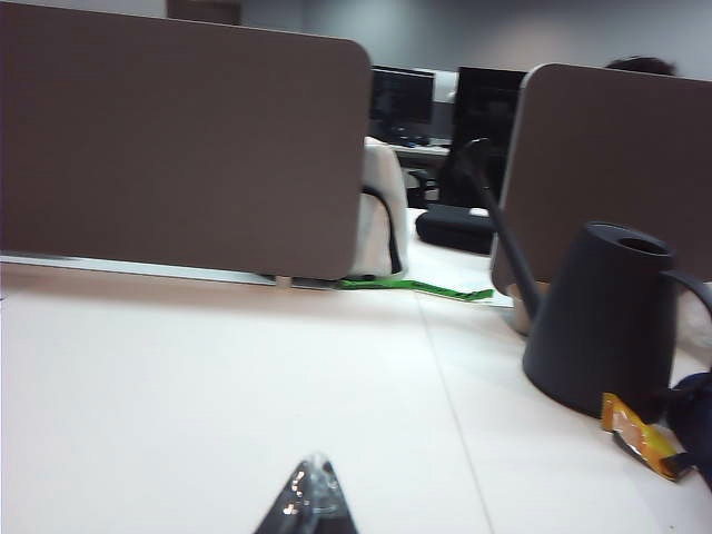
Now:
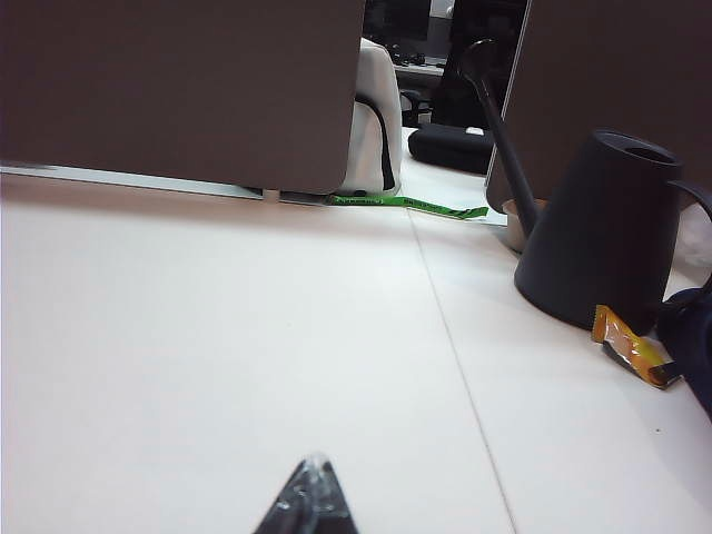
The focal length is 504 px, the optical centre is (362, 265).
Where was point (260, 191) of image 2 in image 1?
[273, 278]
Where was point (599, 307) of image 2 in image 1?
[606, 395]
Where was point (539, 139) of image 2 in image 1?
[538, 225]
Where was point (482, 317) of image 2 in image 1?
[489, 405]
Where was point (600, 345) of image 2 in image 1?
[609, 434]
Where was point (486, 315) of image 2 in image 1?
[494, 403]
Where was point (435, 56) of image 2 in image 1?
[440, 137]
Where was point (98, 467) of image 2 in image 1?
out of view
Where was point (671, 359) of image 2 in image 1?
[683, 449]
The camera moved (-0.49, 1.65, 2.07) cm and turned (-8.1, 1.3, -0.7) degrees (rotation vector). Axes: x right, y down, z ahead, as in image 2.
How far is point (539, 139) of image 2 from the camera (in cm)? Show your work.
In image 1: (538, 225)
Lens distortion: small
Corrected for the turn = (538, 225) rotated by (8.1, -1.3, 0.7) degrees = (530, 155)
Parallax in y = 155 - 139 = 16 px
Pixels from centre = 155 - 265 = -110 px
Depth = (focal length * move down - pixels from centre * move ahead) / parallax = (504 * 1.65 - (-110) * 2.07) / 16 = (831.6 - (-227.7)) / 16 = 1059.3 / 16 = 66.2 cm
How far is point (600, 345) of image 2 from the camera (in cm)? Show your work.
In image 1: (609, 434)
Lens distortion: small
Corrected for the turn = (609, 434) rotated by (8.1, -1.3, 0.7) degrees = (585, 359)
Parallax in x = 585 - 600 = -15 px
Pixels from centre = 585 - 362 = 223 px
Depth = (focal length * move right - pixels from centre * move ahead) / parallax = (504 * (-0.49) - 223 * 2.07) / (-15) = (-246.96 - 461.61) / (-15) = -708.57 / (-15) = 47.2 cm
